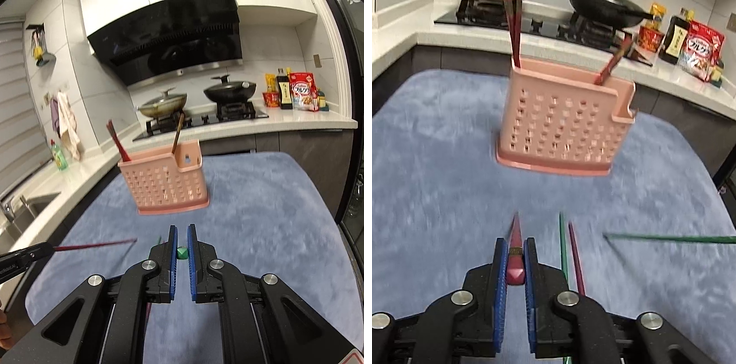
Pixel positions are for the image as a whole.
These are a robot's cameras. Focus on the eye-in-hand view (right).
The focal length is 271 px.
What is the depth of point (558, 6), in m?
1.108
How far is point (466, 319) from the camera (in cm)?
7.0
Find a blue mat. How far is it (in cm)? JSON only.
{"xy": [409, 206], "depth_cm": 31.1}
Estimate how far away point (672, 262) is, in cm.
31.8
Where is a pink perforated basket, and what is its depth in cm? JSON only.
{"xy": [563, 127], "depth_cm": 35.5}
